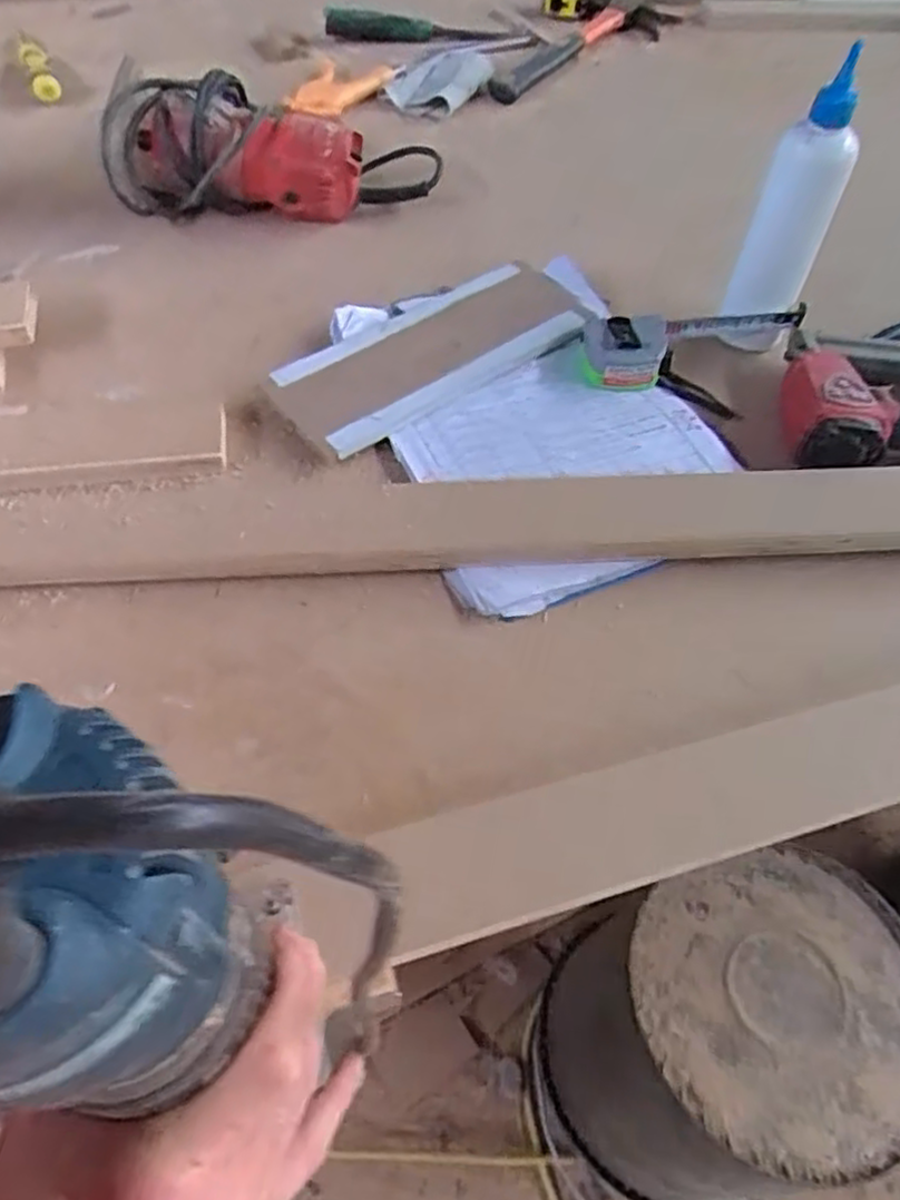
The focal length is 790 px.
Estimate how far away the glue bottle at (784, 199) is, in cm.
55.2
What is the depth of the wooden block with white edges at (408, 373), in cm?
59.0
